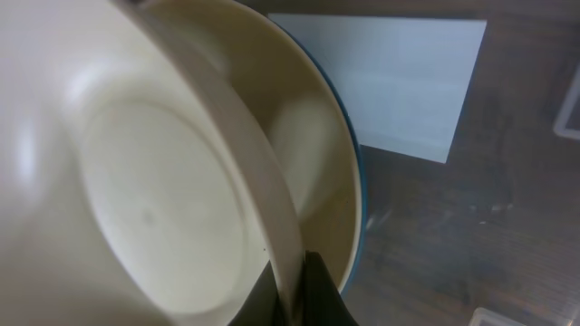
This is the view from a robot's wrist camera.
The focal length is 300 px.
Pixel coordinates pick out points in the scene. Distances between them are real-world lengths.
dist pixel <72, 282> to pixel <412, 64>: 233 millimetres.
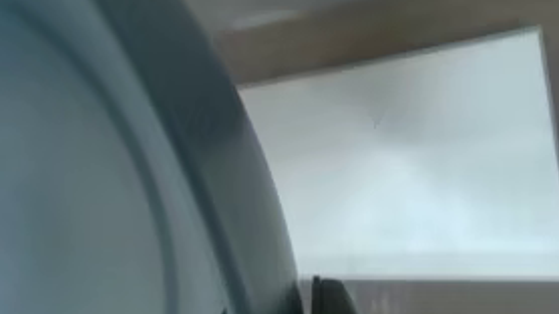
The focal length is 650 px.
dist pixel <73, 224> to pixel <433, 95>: 121 millimetres.
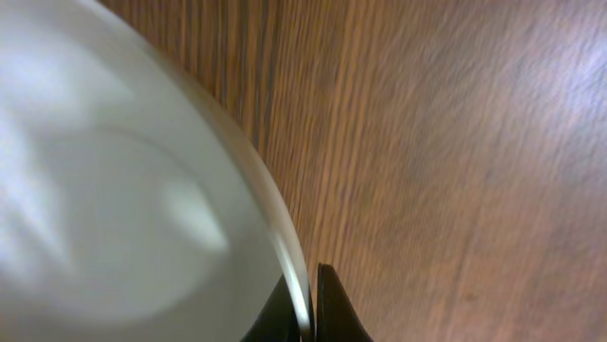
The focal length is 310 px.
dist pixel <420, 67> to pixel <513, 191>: 52 millimetres.
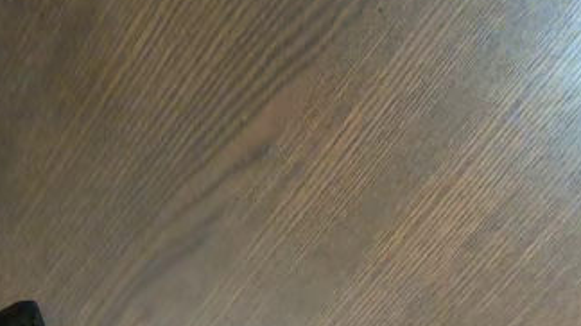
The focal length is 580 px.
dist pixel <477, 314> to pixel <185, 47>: 180 millimetres.
